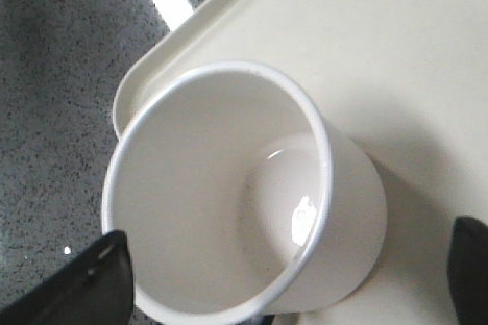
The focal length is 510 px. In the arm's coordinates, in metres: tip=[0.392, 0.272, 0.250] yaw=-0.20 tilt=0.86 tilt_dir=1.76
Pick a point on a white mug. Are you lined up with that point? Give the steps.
White mug: pixel (248, 207)
Where the gripper would land if lowered straight down: (418, 303)
Offset right in the image ≈ -0.079 m
Offset up in the image ≈ 0.049 m
Image right, in the arm's axes = (cos(yaw), sin(yaw)) = (cos(-0.20), sin(-0.20)) = (0.980, -0.199)
Image up, in the arm's axes = (-sin(yaw), cos(yaw)) = (0.199, 0.980)
Move = offset right * image right + offset up * image up = -0.079 * (0.980, -0.199) + 0.049 * (0.199, 0.980) = (-0.068, 0.064) m
Goal = tip + move = (0.392, 0.272) + (-0.068, 0.064) = (0.324, 0.336) m
Distance to move = sqrt((-0.068)^2 + 0.064^2) = 0.093 m
Lined up (within 0.02 m)? 0.093 >= 0.02, so no
